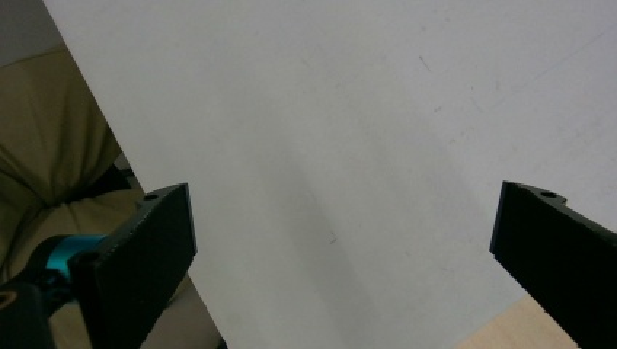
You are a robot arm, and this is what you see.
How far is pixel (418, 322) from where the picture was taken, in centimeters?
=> Pixel (418, 322) sits about 22.0 centimetres away.
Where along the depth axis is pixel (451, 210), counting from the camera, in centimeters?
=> 23.4 centimetres or so.
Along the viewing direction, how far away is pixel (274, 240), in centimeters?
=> Around 23.0 centimetres.
